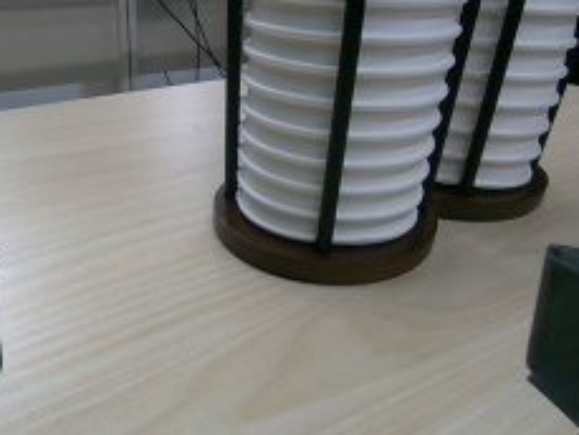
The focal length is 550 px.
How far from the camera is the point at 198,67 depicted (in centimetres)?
183.7

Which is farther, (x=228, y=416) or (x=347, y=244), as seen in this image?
(x=347, y=244)

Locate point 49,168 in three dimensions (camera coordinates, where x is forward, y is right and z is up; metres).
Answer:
(0.314, -0.144, 0.030)

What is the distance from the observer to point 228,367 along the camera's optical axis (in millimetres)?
183

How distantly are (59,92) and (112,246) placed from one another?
1.53 meters

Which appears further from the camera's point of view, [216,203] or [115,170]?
[115,170]

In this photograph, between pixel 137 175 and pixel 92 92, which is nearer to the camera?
pixel 137 175

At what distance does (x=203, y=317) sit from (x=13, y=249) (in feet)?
0.32

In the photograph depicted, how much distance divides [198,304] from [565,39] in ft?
0.69

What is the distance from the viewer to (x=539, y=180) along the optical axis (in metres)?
0.32

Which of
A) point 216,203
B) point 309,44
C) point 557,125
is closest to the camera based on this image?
point 309,44

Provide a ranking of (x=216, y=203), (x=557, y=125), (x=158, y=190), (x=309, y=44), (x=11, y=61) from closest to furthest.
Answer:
(x=309, y=44), (x=216, y=203), (x=158, y=190), (x=557, y=125), (x=11, y=61)

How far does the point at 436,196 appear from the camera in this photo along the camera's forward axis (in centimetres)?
29.1

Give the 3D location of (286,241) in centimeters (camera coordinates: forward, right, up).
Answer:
(23.7, -0.2, -1.0)

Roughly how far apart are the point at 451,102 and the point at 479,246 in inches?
2.79

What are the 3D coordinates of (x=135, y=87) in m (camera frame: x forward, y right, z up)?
(1.729, -0.500, 0.420)

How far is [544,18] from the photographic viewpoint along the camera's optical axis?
26.0cm

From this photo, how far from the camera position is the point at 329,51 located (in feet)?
0.65

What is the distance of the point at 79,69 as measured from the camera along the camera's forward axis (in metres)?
1.60

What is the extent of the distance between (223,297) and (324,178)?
0.201ft

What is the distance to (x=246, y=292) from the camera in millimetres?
222

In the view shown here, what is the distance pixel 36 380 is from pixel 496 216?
0.764ft

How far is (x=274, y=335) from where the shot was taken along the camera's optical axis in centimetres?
20.1
